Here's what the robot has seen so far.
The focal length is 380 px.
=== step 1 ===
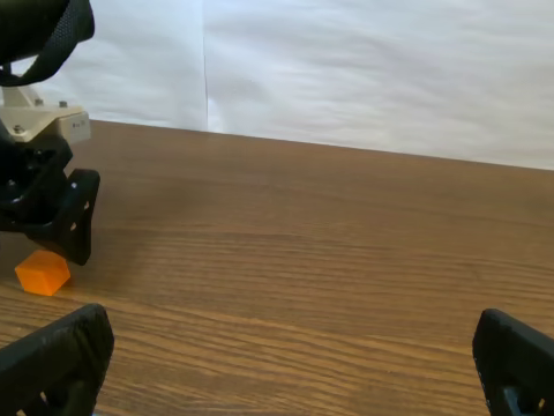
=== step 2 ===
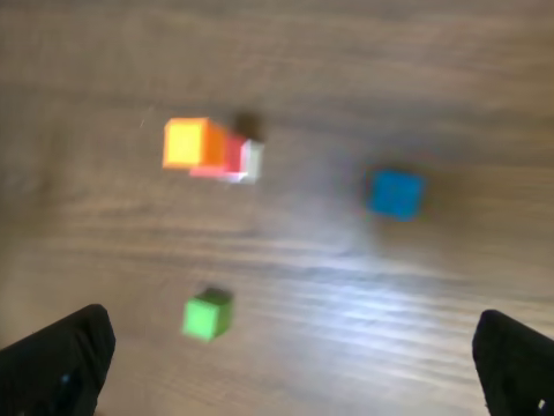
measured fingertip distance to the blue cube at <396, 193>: 17.4 cm
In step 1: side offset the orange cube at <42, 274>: 21.7 cm left
